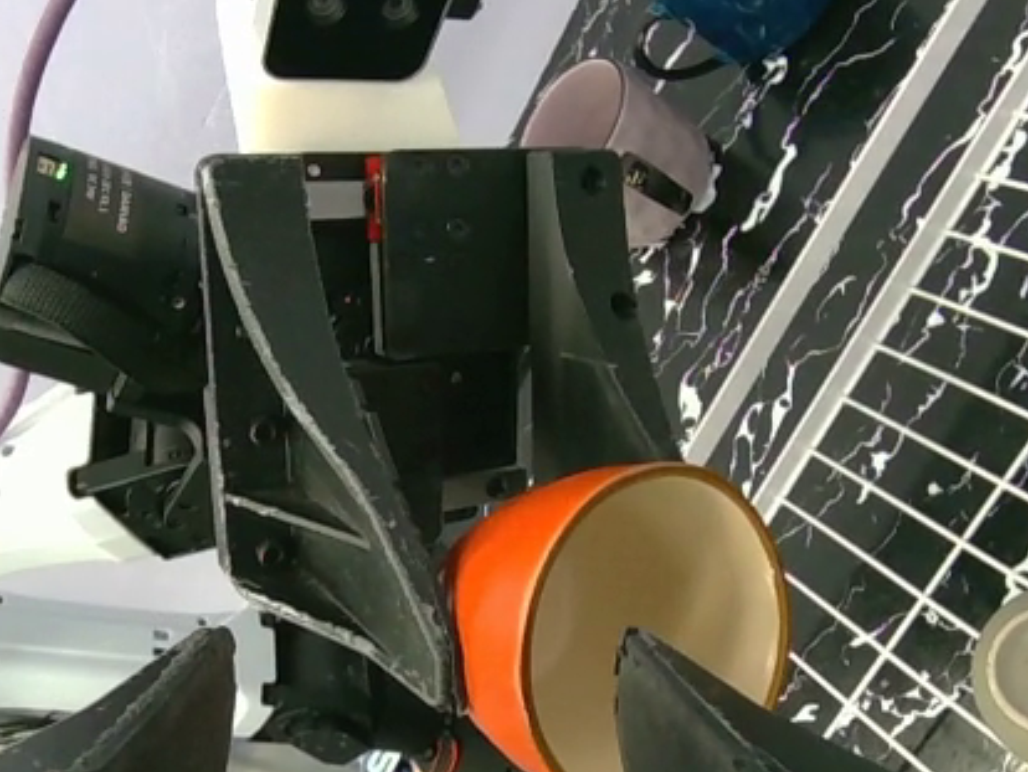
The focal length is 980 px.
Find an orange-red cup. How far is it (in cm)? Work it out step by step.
Location: (659, 549)
Edges: (483, 728), (754, 511)
Size in pixels = sqrt((754 - 483)**2 + (728 - 511)**2) = 347 px
Physical size ~ 6.4 cm
Distance = focal length * physical size / size in pixels = 980 * 6.4 / 347 = 18.1 cm
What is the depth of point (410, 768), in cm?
68.1
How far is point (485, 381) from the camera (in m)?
0.26
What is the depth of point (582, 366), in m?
0.23
